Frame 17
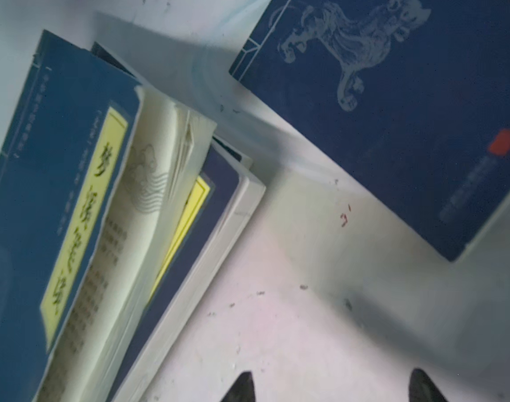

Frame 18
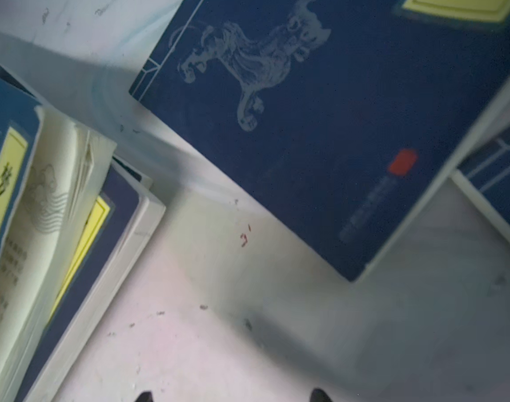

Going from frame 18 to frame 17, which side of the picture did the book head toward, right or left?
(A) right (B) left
A
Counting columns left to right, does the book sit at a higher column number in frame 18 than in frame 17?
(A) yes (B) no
B
